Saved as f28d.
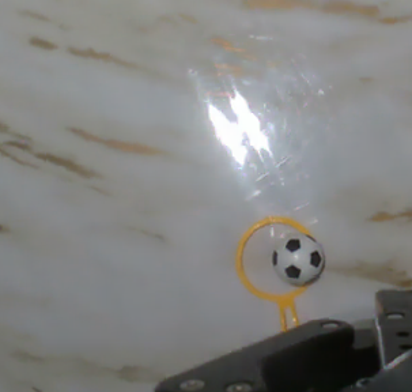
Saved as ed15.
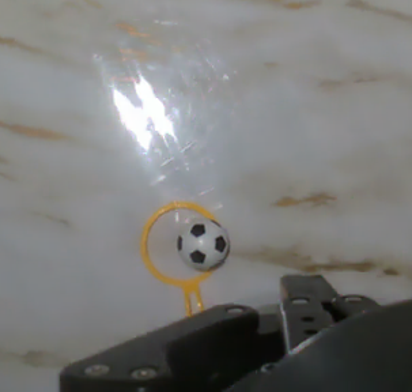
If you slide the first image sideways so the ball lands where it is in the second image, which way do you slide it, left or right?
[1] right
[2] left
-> 2
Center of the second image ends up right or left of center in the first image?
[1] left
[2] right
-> 2
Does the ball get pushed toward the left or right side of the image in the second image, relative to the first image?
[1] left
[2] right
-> 1
